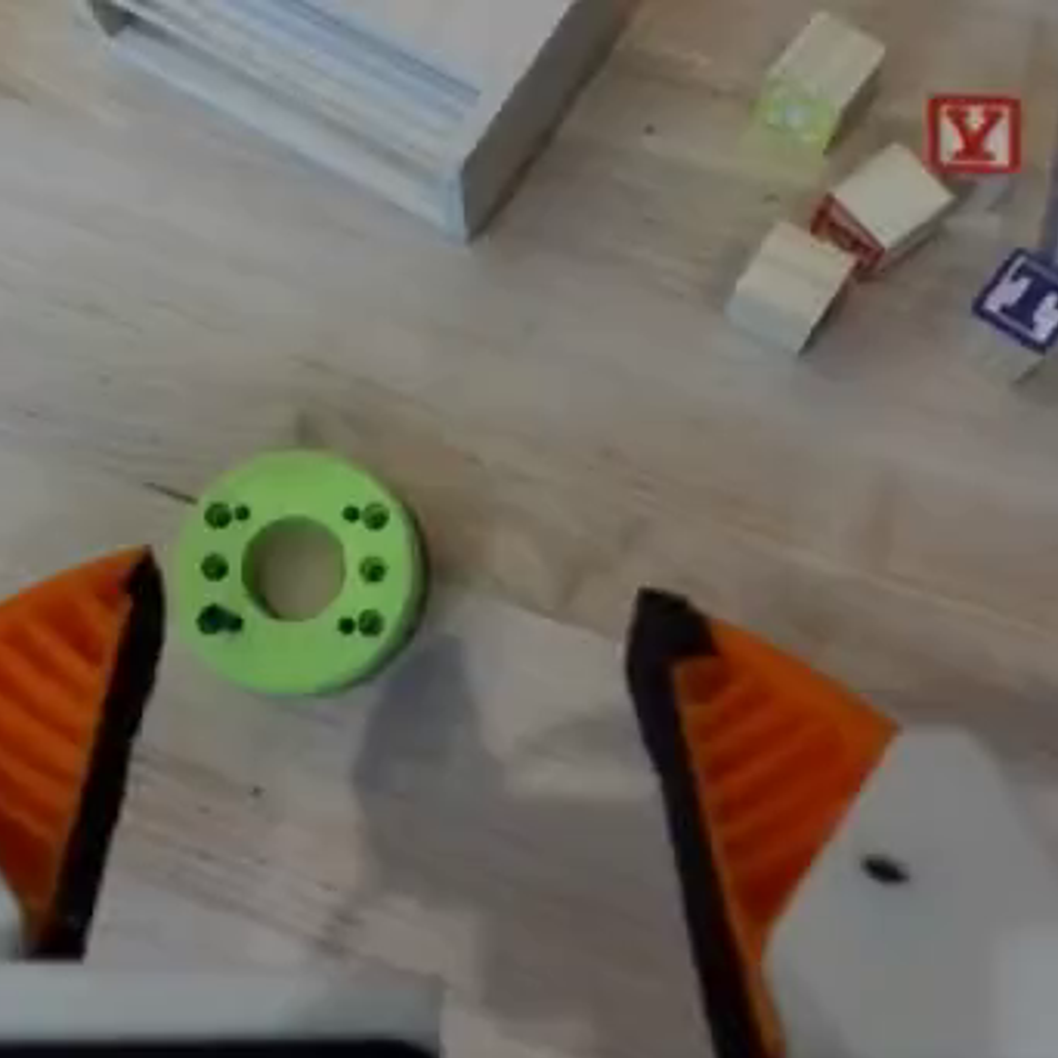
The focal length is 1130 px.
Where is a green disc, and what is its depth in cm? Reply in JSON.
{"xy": [292, 493], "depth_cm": 40.4}
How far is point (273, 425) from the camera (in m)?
0.431
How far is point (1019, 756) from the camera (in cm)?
37.3
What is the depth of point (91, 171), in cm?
46.4
